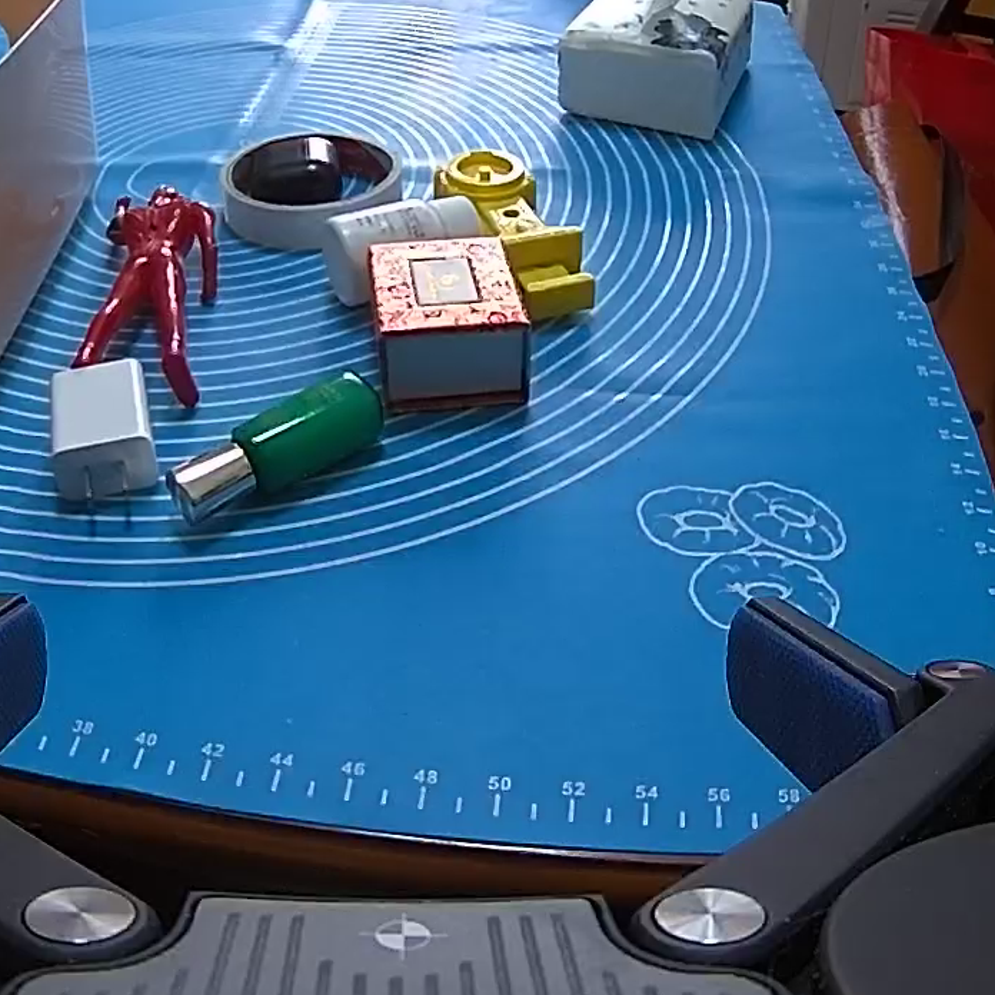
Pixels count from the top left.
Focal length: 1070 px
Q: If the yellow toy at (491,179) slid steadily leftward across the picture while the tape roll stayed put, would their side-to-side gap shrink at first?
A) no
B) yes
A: B
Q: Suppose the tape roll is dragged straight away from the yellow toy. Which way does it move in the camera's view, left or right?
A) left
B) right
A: A
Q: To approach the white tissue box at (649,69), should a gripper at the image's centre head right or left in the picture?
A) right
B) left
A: A
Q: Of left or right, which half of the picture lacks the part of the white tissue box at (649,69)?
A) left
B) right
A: A
